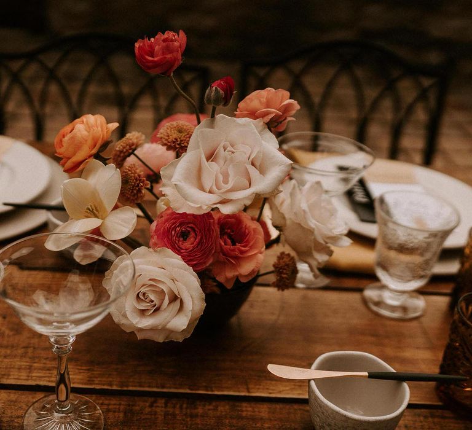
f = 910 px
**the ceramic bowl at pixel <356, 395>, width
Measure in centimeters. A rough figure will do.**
approx. 8 cm

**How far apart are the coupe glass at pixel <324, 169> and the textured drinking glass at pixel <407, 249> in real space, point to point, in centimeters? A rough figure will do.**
approx. 20 cm

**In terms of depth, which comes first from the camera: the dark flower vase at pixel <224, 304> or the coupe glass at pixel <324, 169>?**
the dark flower vase

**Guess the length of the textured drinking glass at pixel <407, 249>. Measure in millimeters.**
approx. 118 mm

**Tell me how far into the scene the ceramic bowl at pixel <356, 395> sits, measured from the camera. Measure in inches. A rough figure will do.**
approx. 28 in

